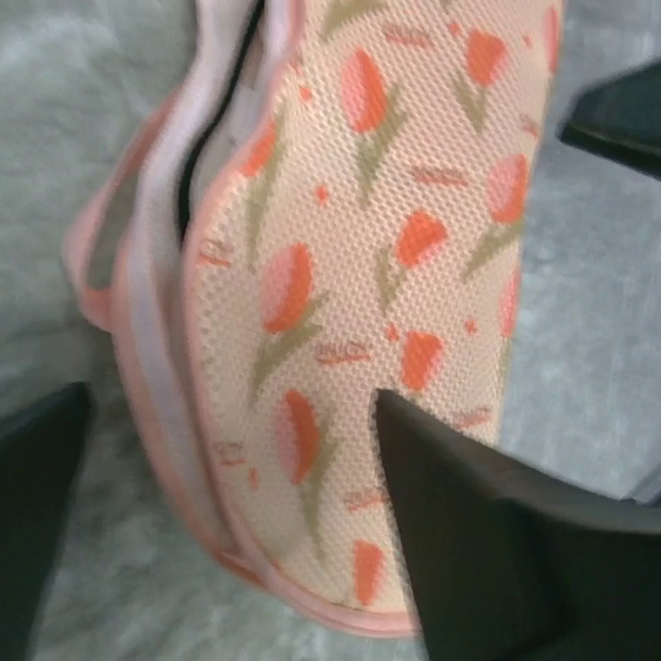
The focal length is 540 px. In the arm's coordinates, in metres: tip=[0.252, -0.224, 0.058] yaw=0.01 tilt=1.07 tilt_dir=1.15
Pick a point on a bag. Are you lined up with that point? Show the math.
Bag: at (364, 276)
Going straight down, the gripper lands at: (230, 398)
Offset right in the image ≈ 0.057 m
Offset up in the image ≈ 0.039 m
Image right, in the arm's axes = (cos(yaw), sin(yaw)) = (cos(0.01), sin(0.01)) = (1.000, 0.010)
Image up, in the arm's axes = (-sin(yaw), cos(yaw)) = (-0.010, 1.000)
Move = offset right × image right + offset up × image up = 0.057 × (1.000, 0.010) + 0.039 × (-0.010, 1.000) = (0.057, 0.040) m
New position = tip + move = (0.252, -0.224) + (0.057, 0.040) = (0.309, -0.184) m
Length of the move = √(0.057² + 0.040²) = 0.070 m
Lined up (within 0.02 m)? 0.070 ≥ 0.02, so no
